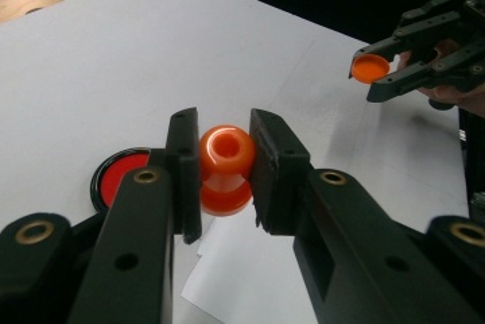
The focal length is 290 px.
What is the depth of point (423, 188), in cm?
26.8
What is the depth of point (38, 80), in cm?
27.0
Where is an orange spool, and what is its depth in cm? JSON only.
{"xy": [225, 145], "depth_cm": 9.9}
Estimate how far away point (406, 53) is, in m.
0.262
